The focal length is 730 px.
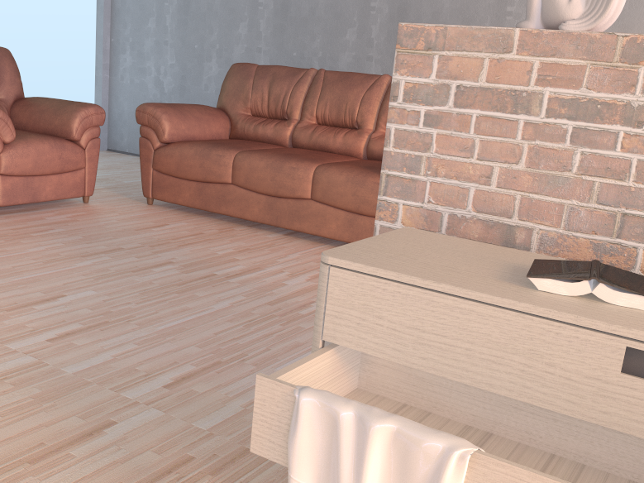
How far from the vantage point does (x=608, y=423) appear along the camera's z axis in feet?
3.67

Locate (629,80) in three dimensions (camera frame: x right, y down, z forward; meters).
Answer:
(0.60, -0.31, 1.46)

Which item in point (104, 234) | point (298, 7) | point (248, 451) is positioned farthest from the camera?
point (298, 7)

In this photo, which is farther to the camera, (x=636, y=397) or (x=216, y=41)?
(x=216, y=41)

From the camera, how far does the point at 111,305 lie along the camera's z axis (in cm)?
278

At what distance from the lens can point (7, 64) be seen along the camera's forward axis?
4708 millimetres

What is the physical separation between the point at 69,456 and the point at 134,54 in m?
5.85

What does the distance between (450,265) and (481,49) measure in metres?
0.53

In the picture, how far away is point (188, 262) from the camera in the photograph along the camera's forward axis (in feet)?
11.5

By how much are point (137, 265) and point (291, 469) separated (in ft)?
7.82

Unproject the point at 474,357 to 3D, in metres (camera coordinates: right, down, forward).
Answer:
(0.25, 0.19, 1.21)

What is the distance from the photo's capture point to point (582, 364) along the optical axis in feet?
3.69

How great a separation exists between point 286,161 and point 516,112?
2686 mm

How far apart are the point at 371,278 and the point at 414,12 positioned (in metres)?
4.59

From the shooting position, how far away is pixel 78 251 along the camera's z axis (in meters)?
3.51

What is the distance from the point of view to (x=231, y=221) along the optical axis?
14.9 ft

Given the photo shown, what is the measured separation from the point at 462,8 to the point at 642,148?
4.13 m

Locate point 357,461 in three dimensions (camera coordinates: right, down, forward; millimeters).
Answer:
(53, 328, 1085)

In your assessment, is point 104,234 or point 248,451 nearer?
point 248,451

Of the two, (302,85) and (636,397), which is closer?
(636,397)

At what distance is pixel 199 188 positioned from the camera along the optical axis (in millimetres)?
4519

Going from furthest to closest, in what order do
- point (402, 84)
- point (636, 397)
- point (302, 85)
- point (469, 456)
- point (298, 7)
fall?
point (298, 7)
point (302, 85)
point (402, 84)
point (636, 397)
point (469, 456)

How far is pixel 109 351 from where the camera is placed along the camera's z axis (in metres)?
2.35
